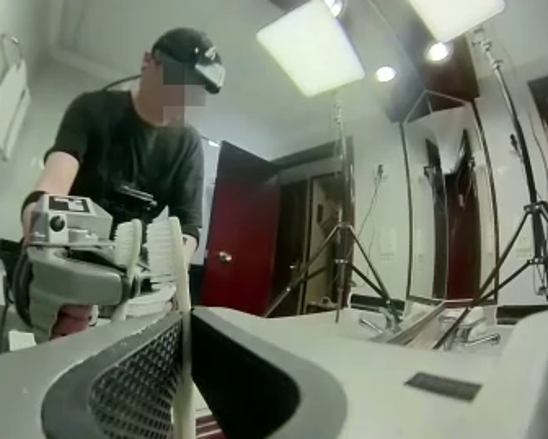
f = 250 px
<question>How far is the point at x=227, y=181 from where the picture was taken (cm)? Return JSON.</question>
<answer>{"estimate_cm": 182}</answer>
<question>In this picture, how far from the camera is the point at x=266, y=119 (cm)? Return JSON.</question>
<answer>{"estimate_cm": 197}</answer>
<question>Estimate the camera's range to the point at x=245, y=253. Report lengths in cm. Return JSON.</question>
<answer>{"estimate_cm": 191}</answer>
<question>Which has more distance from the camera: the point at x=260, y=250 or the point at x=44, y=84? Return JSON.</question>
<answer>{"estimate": "point at x=260, y=250"}</answer>
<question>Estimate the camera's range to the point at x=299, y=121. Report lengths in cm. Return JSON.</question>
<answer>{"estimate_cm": 201}</answer>
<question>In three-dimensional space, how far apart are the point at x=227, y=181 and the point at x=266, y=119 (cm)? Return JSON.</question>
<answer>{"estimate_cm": 64}</answer>
